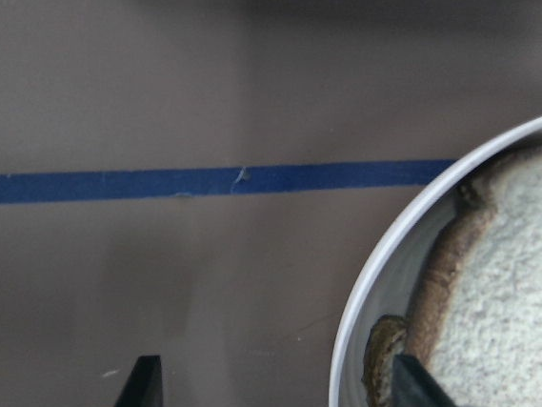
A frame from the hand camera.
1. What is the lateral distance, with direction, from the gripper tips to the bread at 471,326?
0.07 m right.
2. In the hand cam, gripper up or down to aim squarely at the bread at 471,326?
Up.
